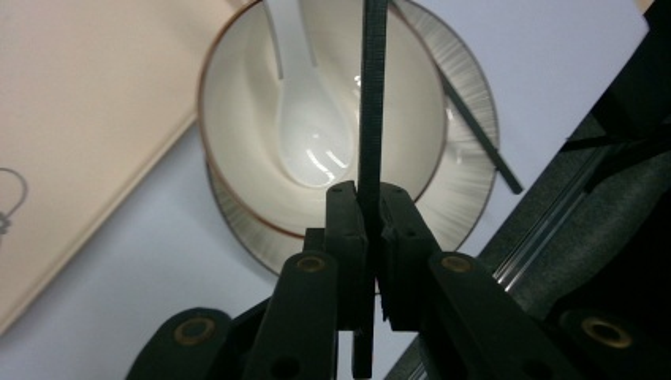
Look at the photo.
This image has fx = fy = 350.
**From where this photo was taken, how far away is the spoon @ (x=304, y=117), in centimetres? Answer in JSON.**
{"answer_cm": 19.0}

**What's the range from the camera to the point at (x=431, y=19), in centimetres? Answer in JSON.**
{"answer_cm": 20.7}

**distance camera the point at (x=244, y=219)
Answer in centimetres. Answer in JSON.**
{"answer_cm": 20.0}

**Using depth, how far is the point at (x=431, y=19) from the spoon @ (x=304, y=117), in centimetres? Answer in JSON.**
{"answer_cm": 9.9}

